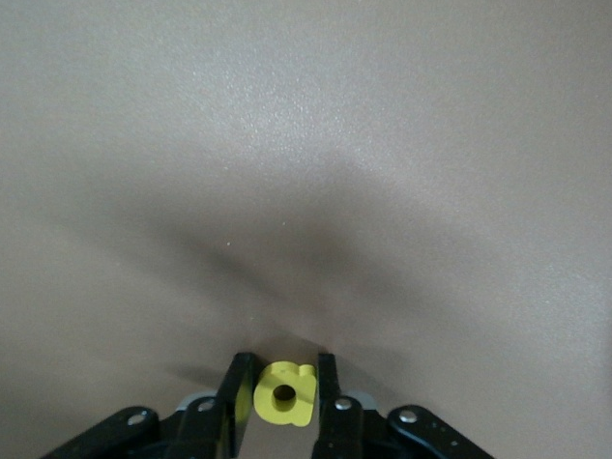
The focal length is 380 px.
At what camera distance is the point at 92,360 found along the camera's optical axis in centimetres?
15.4

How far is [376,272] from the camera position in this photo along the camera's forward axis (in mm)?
155

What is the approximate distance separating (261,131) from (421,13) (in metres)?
0.075

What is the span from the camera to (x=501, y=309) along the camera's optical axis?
0.160m

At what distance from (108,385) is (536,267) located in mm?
188

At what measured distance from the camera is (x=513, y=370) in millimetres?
164

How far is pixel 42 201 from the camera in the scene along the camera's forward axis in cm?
14.4

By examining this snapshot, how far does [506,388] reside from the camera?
0.165 meters

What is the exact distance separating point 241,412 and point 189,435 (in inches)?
1.56

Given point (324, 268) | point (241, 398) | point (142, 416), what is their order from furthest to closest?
point (324, 268), point (241, 398), point (142, 416)

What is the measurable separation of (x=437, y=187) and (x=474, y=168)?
0.017 meters

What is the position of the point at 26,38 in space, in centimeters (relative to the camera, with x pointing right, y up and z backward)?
(-10.1, 6.9, -13.6)

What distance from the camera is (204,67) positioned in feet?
0.459

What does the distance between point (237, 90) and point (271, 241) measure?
0.059 m

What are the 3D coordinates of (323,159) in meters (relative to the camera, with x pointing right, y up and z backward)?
(0.007, 0.027, -0.147)

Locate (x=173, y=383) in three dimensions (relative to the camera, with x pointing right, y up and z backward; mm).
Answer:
(-56, -65, -157)

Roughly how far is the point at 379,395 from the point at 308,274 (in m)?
0.063

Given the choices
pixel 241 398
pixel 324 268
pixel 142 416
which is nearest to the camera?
pixel 142 416

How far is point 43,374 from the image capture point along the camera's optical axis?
154 mm

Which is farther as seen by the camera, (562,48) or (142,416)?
(562,48)

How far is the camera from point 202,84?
0.462 feet

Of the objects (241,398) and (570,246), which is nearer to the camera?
(241,398)

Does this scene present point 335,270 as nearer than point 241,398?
No
